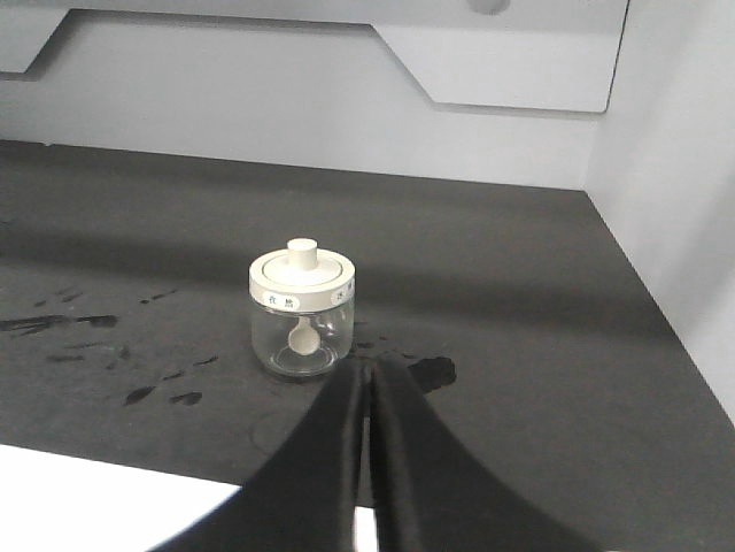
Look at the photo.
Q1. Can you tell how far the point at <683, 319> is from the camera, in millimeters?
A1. The distance from the camera to the point at <683, 319> is 509mm.

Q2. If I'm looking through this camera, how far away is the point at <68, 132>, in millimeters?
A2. Seen from the camera, the point at <68, 132> lies at a depth of 1065mm.

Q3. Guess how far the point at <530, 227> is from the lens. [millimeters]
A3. The distance from the camera to the point at <530, 227> is 764mm.

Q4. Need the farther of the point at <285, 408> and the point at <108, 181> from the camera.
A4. Between the point at <108, 181> and the point at <285, 408>, the one that lies farther from the camera is the point at <108, 181>.

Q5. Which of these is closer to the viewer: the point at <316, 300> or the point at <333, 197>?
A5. In this photo, of the point at <316, 300> and the point at <333, 197>, the one closer to the camera is the point at <316, 300>.

